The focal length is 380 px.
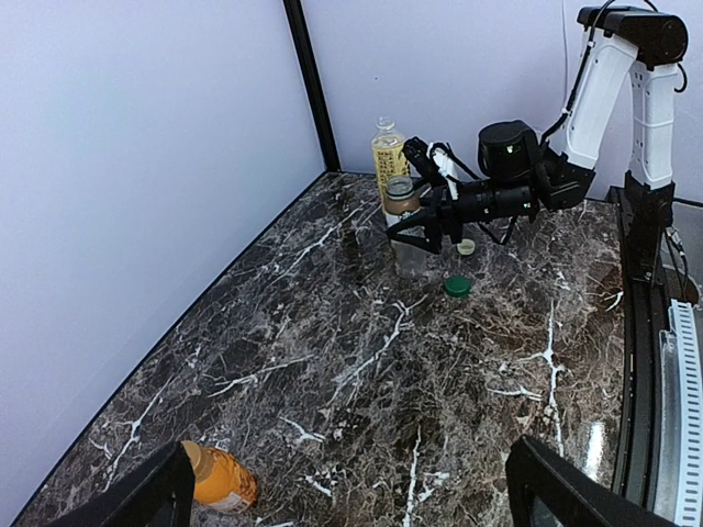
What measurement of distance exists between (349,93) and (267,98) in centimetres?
21.9

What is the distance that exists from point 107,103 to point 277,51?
1.457 ft

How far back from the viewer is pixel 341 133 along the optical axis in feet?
3.194

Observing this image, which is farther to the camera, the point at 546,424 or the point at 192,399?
the point at 192,399

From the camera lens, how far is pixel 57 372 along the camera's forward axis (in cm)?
46.1

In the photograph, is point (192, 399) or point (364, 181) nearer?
point (192, 399)

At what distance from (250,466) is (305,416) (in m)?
0.096

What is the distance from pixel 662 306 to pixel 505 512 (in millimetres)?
394

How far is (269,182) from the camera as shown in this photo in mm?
842

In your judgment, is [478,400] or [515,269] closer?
[478,400]

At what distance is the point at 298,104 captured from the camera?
2.886 ft

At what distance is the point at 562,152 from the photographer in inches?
15.87

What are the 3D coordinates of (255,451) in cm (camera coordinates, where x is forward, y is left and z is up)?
(42.6, 11.0, -23.5)

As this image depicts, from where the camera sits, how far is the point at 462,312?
531mm

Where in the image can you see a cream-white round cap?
[467,247]

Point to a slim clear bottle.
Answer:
(410, 260)

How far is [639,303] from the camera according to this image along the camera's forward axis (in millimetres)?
448

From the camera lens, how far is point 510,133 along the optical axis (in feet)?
1.332

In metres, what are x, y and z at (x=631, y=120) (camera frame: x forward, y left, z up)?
(0.580, -0.596, 0.298)
